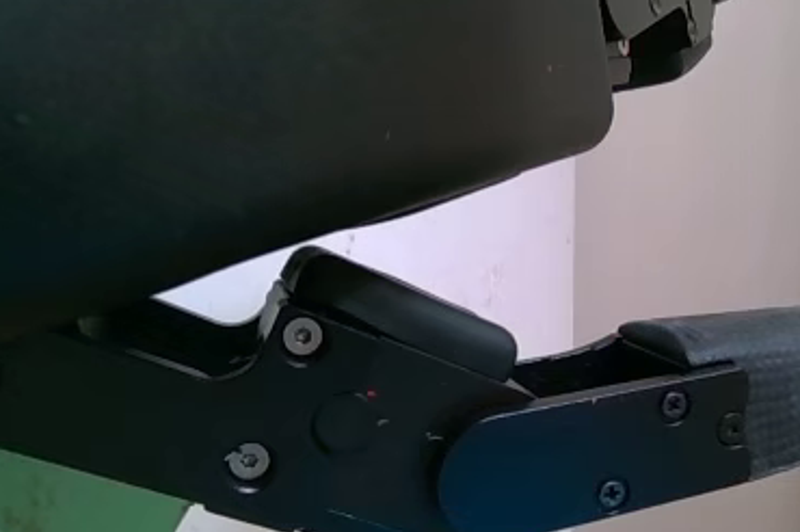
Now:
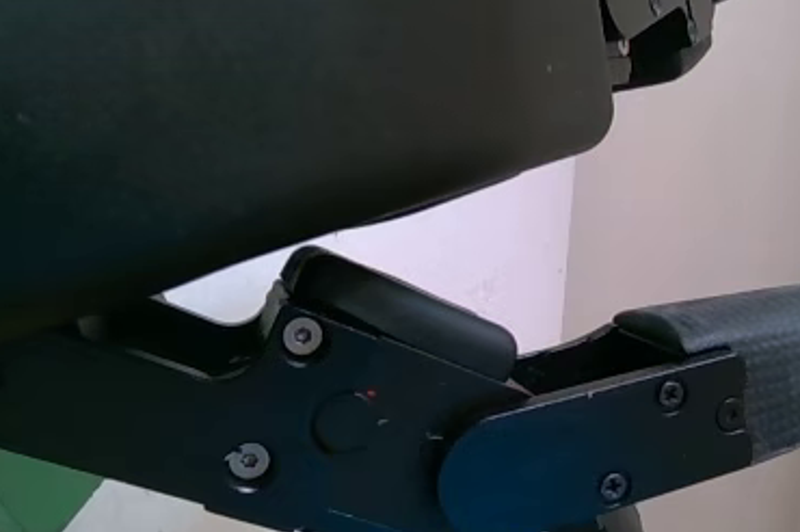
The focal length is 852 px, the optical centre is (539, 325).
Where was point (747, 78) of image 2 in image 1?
[742, 29]
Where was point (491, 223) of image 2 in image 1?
[497, 210]
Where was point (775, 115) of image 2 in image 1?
[773, 65]
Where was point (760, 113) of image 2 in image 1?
[757, 64]
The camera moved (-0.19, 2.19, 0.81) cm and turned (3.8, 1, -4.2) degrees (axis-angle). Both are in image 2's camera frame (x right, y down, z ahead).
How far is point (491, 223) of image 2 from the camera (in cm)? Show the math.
Same point in image 1: (497, 210)
Lens distortion: small
Without the rotation = (497, 210) rotated by (-3.8, -1, 4.2) degrees = (489, 264)
Disparity in y = 264 − 223 = 41 px
Pixels from centre = 264 − 325 = -61 px
Depth = (focal length × move down − pixels from centre × move ahead) / disparity = (852 × 2.19 − (-61) × 0.81) / 41 = (1865.88 − (-49.41)) / 41 = 1915.29 / 41 = 46.7 cm
